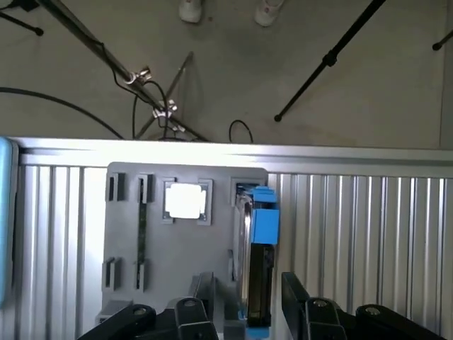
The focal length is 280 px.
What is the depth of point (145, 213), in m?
0.353
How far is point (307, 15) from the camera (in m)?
1.213
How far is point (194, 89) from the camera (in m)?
1.192
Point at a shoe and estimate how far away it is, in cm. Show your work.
Position in the image: (191, 12)
Edge pixels: (179, 11), (201, 11)
Size in the image = 201 - 179 = 22 px
Real size: about 9.5 cm
Depth = focal length * real size / size in the image = 280 * 9.5 / 22 = 120.9 cm
